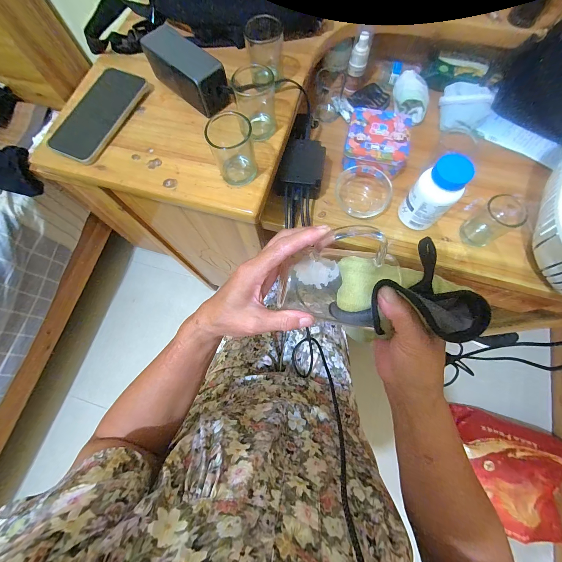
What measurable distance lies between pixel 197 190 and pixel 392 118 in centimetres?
34.8

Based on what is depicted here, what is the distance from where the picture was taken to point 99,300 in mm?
1071

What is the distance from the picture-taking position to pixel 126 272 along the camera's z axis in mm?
1159

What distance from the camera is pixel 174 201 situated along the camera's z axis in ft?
1.121

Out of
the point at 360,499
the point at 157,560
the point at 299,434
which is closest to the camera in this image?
the point at 157,560

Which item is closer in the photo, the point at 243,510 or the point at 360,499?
the point at 243,510

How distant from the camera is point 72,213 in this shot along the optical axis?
82.4 cm

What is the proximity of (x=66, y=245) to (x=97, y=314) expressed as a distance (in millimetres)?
359

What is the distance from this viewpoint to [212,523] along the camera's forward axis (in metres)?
0.194

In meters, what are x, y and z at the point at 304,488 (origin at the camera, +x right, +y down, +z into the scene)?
(0.024, 0.209, 0.254)

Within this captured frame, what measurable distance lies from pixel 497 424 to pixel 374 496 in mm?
915

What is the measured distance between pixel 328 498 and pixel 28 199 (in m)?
0.982

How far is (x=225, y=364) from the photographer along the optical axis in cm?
51.4

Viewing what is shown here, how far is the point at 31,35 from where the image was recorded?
672 millimetres

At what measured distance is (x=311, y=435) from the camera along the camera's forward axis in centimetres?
33.6

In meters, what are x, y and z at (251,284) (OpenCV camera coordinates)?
(-0.029, 0.003, 0.245)

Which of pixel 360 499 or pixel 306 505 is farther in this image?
pixel 360 499

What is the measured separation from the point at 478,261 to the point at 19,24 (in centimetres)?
119.0

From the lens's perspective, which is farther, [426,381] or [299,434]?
[299,434]

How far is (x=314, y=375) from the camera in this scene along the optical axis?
50.8cm

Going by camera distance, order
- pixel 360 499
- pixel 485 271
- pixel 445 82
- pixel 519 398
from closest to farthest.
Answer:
pixel 360 499 < pixel 485 271 < pixel 445 82 < pixel 519 398

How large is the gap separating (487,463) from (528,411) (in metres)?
0.379

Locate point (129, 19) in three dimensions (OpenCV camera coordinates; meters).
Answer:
(-0.279, -0.480, 0.462)
